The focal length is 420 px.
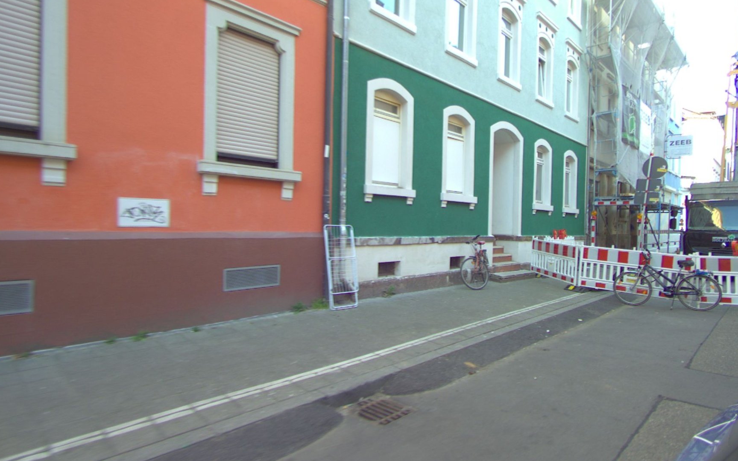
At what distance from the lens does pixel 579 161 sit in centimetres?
1508

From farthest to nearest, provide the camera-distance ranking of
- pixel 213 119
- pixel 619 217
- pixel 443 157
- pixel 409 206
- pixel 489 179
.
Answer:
pixel 619 217 > pixel 489 179 > pixel 443 157 > pixel 409 206 > pixel 213 119

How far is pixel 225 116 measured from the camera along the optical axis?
5760 millimetres

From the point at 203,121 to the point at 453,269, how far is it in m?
6.08

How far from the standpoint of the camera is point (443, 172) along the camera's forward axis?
9.14 metres

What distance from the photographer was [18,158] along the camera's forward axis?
4139mm

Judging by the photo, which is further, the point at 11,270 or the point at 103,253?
the point at 103,253

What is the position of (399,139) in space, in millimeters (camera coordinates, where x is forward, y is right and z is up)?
(8420, 619, 1740)

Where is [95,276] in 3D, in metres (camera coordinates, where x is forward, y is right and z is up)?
(4.53, -2.92, -0.47)

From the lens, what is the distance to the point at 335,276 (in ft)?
22.9

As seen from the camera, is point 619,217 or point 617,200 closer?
point 617,200

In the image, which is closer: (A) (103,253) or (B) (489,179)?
(A) (103,253)

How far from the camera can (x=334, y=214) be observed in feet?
23.0

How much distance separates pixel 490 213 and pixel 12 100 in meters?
9.34

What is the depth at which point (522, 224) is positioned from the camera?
12.0 metres

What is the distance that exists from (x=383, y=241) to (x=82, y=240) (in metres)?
4.65

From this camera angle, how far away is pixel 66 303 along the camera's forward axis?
14.2 feet

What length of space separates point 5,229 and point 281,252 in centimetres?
309

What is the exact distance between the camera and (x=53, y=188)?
4.34 metres

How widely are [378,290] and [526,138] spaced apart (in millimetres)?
7106

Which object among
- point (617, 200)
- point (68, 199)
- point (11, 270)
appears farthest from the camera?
point (617, 200)

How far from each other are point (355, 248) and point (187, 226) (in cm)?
293

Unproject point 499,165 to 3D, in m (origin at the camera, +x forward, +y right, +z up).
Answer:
(12.31, 3.78, 1.81)
